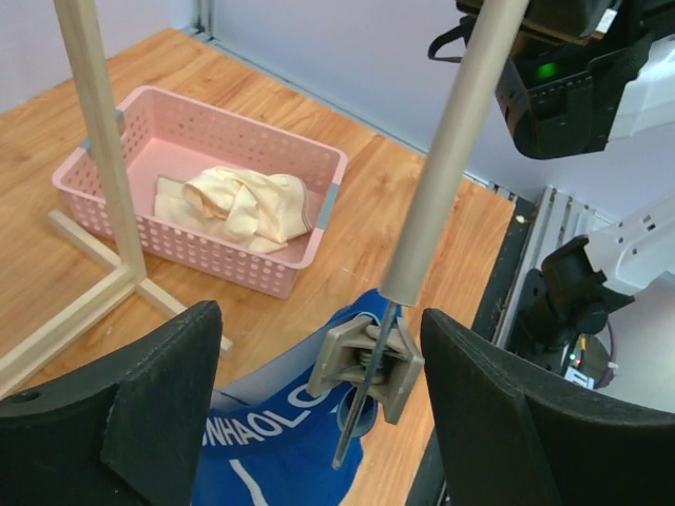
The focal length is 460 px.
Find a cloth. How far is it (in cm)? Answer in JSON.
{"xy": [244, 206], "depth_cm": 51.6}
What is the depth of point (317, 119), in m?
0.77
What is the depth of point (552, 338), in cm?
54.8
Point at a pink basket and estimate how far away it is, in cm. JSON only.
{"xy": [185, 137], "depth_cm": 65.0}
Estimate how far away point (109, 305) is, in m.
0.48
